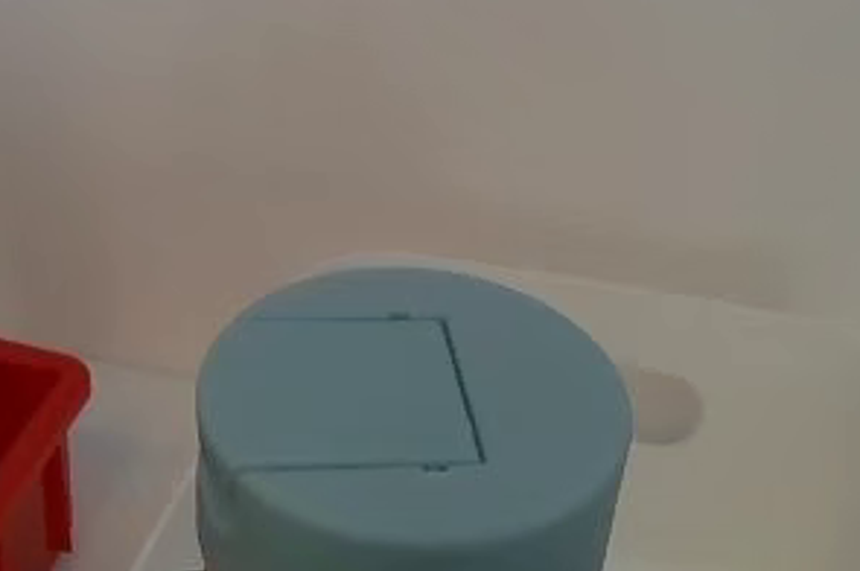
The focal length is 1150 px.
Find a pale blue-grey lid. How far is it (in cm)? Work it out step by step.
Pixel: (412, 429)
Opposite edges: (199, 476), (619, 476)
Apparent span = 619 - 199 = 420 px
Physical span ≈ 4.1 cm
Distance = focal length * physical span / apparent span = 1150 * 4.1 / 420 = 11.2 cm
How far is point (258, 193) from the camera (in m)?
0.457
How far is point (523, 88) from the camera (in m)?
0.411
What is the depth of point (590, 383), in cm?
12.2
